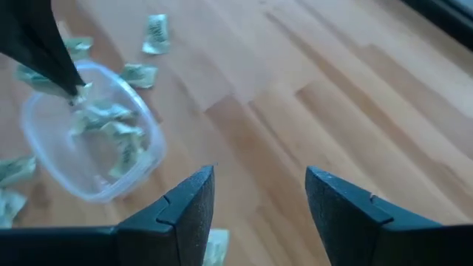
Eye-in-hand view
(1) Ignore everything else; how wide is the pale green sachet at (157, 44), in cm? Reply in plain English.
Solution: The pale green sachet at (157, 44) is roughly 2.9cm across.
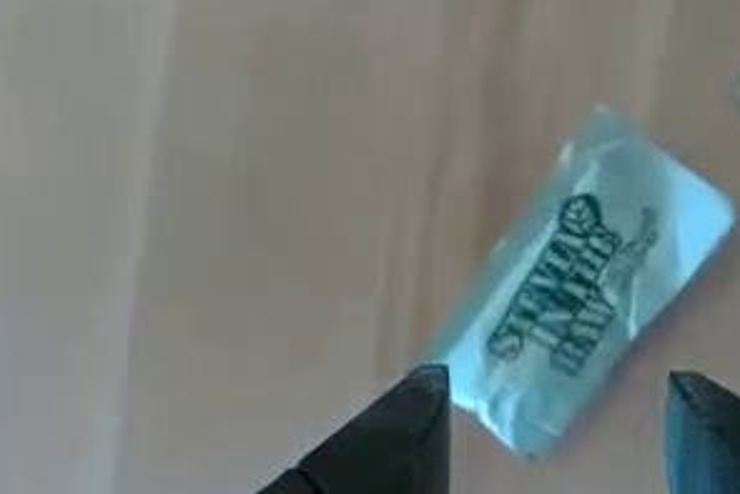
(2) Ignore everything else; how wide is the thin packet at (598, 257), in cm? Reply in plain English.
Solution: The thin packet at (598, 257) is roughly 3.1cm across.
